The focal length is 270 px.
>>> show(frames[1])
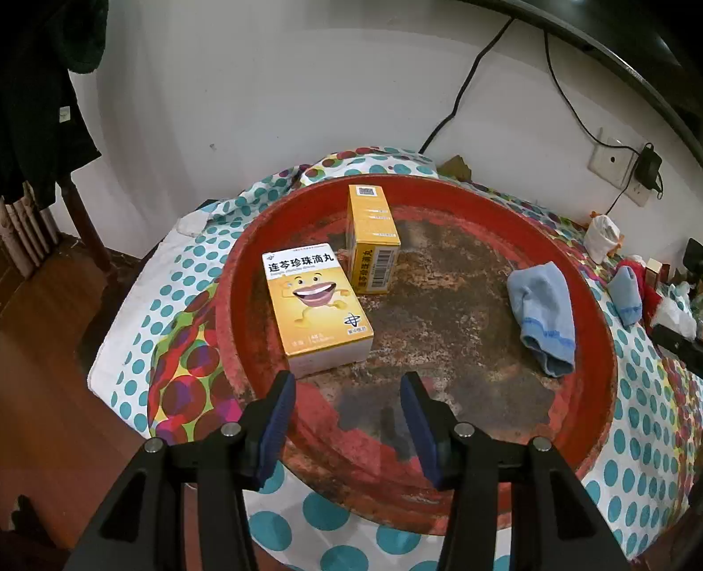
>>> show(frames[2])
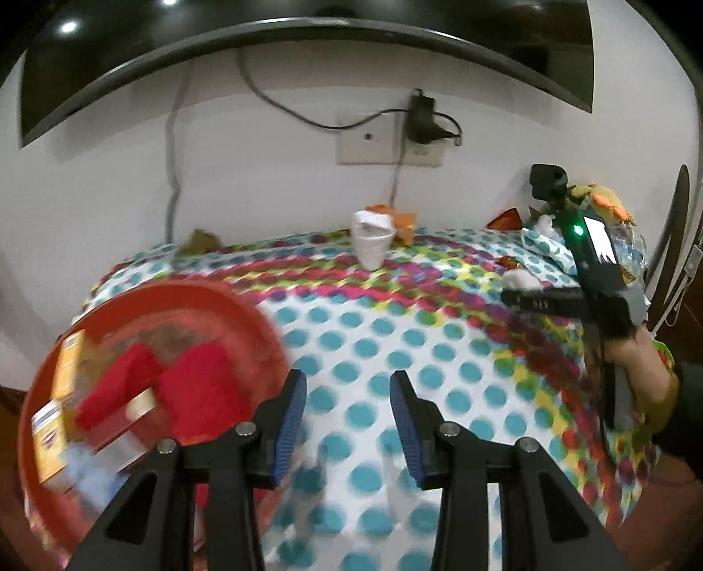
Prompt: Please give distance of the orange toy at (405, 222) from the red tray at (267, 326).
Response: 26.2 centimeters

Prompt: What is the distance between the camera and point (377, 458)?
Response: 16.6 centimeters

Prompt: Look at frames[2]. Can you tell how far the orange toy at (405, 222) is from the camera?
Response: 39.3 centimeters

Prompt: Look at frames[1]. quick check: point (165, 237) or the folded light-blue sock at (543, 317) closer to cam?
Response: the folded light-blue sock at (543, 317)

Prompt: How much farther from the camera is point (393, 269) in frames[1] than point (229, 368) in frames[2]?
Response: 3.7 centimeters

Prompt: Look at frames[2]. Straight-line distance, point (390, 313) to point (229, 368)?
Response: 18.3 centimeters

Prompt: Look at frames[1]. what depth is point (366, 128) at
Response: 41.0 centimeters

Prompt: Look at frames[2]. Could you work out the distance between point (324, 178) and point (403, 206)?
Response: 14.1 centimeters

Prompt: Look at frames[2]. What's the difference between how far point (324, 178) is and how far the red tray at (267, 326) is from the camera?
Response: 17.0 centimeters

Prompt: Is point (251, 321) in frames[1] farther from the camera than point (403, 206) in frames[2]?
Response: no

